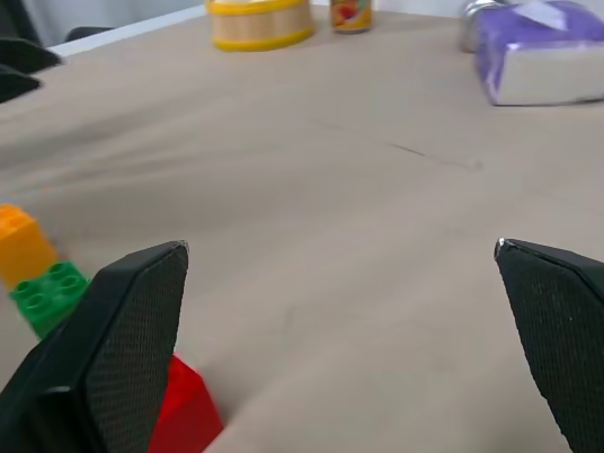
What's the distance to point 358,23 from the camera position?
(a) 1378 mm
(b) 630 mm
(b) 630 mm
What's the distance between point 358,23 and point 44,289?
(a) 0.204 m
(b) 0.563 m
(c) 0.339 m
(b) 0.563 m
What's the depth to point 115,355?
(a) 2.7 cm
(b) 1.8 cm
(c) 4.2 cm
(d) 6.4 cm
(d) 6.4 cm
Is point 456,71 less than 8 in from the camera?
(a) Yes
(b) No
(b) No
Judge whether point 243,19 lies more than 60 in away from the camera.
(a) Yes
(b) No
(b) No
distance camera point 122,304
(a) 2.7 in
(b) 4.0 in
(a) 2.7 in
